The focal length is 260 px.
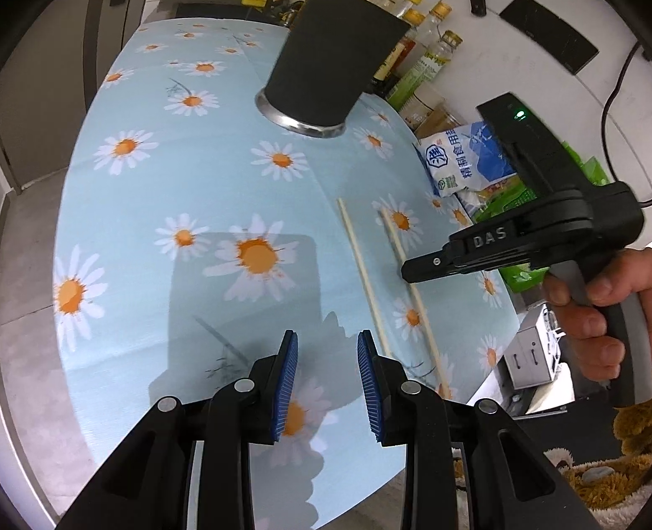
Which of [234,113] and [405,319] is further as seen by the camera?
[234,113]

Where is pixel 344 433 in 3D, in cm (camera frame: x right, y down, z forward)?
(1.2, 10.8, 14.0)

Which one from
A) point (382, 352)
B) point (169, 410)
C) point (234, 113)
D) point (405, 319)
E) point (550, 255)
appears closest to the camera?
point (169, 410)

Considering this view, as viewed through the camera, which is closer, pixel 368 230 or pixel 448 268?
pixel 448 268

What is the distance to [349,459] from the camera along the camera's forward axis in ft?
0.43

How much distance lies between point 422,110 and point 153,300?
0.45m

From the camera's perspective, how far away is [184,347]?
0.411 feet

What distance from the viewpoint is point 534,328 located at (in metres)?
1.25

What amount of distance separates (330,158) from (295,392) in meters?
0.22

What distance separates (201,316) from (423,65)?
492mm

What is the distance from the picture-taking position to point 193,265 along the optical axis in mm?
149

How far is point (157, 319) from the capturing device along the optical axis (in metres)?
0.12

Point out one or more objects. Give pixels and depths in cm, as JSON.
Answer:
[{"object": "tablecloth", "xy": [169, 195], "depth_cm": 16.0}]

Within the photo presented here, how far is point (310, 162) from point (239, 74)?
0.655 ft

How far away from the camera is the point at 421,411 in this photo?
6.4cm

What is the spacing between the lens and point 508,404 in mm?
1359

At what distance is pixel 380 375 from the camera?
8.6 centimetres

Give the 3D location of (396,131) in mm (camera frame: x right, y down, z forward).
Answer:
(114, -218, 369)
